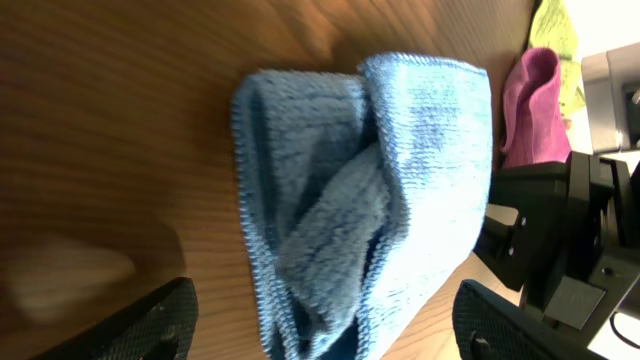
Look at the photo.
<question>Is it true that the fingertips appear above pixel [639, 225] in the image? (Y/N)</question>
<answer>N.</answer>
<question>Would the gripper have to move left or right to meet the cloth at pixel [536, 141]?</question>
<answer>Right.</answer>
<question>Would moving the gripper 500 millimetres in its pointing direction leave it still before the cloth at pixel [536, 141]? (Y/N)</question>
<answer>N.</answer>
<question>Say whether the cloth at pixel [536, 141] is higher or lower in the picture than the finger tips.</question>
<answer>Higher.</answer>
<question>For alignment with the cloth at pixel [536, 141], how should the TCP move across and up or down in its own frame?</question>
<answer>Right 250 millimetres, down 52 millimetres.</answer>
